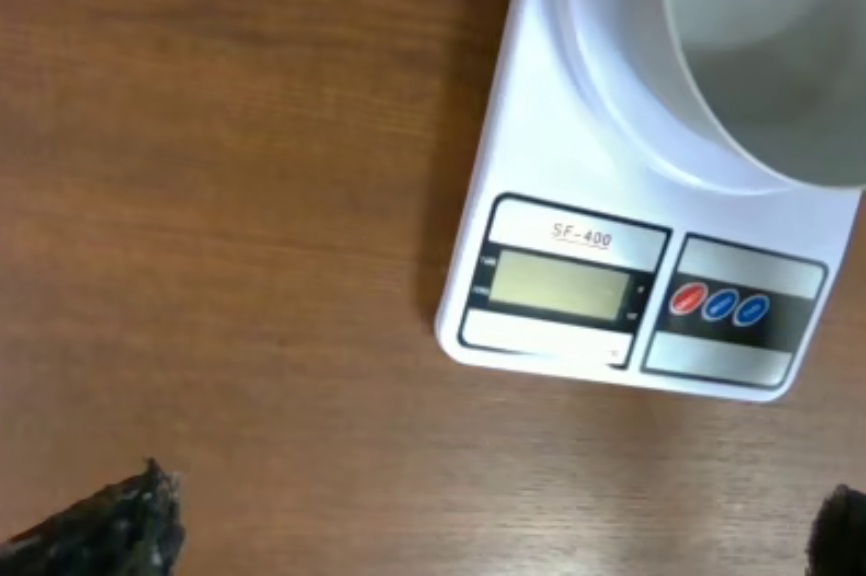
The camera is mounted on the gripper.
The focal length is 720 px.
left or right: gripper position relative to the white scale near x=645, y=261 in the image?
left
Does shifting the gripper leftward increase its distance from the red button near x=689, y=294?
yes
Moving 4 in along the pointing direction, do the gripper's fingertips overshoot the white scale near x=645, y=261?
no
